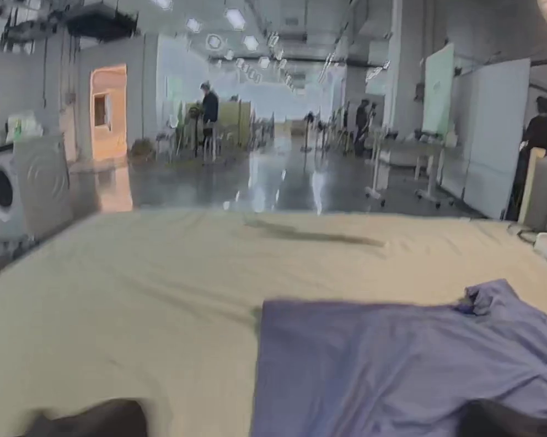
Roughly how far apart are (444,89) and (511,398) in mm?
4330

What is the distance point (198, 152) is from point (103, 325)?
6.04 m

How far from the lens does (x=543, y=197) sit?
1.04m

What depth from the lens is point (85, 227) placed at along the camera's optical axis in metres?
1.04

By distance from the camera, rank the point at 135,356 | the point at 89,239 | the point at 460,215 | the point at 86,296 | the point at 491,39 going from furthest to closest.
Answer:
the point at 491,39, the point at 460,215, the point at 89,239, the point at 86,296, the point at 135,356

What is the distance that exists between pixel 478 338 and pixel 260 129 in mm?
6565

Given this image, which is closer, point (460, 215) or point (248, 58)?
point (460, 215)

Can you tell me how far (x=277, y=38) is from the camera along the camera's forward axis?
668.4cm

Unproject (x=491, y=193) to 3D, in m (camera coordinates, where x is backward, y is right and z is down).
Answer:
(-2.804, 2.302, -0.331)

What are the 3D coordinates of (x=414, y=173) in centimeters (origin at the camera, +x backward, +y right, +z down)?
(-518.8, 248.0, -84.8)

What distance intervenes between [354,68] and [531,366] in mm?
7282

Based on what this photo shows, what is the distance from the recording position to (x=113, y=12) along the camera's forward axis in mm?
5208

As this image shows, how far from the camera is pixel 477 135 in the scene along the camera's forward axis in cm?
314.6

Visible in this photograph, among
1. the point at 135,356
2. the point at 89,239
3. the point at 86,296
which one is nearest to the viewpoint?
the point at 135,356

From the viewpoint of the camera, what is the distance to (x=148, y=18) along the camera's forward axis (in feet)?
19.75

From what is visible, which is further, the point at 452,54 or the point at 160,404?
the point at 452,54

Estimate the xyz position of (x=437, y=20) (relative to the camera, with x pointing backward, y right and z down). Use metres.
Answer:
(-4.969, 3.118, -4.142)

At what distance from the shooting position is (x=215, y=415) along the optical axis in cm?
33.9

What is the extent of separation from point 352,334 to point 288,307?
0.13 metres

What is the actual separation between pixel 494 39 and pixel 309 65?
4.26 metres

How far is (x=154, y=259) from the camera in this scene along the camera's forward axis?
30.88 inches

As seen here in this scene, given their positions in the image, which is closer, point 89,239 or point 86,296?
point 86,296

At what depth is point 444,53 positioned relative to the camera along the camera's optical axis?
3.53 m
